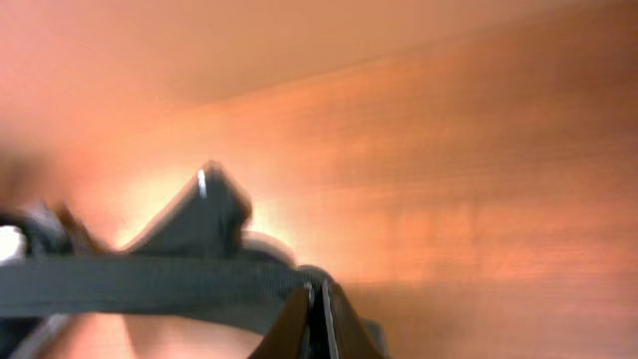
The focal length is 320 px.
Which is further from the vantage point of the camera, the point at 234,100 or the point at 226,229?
the point at 234,100

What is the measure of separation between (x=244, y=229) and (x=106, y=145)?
49.0 centimetres

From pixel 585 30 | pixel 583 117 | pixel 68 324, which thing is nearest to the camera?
pixel 583 117

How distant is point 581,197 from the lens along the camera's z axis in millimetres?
400

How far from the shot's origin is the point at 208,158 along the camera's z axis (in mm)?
647

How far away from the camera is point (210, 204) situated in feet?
1.928

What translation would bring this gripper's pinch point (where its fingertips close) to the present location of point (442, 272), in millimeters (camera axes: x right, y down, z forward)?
(165, 88, 325)

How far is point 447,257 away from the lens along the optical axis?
16.74 inches

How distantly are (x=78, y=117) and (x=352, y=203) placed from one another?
647 millimetres

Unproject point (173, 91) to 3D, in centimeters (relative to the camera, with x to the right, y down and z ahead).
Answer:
(-28.4, -17.5, 64.3)

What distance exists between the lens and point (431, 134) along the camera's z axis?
504 mm

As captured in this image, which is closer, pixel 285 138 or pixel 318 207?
pixel 318 207

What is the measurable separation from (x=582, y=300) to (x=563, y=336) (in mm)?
46

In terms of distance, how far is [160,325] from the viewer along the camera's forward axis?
0.530 m

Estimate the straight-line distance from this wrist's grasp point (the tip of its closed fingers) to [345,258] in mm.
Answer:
387

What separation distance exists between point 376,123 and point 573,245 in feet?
1.033

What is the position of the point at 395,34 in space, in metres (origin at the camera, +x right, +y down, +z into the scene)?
(0.129, -0.236, 0.526)

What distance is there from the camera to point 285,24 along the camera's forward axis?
505mm

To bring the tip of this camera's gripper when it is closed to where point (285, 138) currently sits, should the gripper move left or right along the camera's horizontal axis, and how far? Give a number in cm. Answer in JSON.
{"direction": "left", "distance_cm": 5.6}

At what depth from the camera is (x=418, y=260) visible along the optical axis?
0.435 m

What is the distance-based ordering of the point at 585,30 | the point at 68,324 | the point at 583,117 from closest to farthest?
the point at 583,117 → the point at 585,30 → the point at 68,324

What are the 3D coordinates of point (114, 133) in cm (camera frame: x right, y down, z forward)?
(-48.8, -11.0, 77.6)

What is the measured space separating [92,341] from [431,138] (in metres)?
0.675

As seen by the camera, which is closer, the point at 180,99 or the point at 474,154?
the point at 474,154

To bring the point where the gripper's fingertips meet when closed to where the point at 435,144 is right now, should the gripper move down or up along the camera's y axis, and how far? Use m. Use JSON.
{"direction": "up", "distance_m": 0.088}

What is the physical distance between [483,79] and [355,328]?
1.800ft

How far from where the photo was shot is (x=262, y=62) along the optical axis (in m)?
0.578
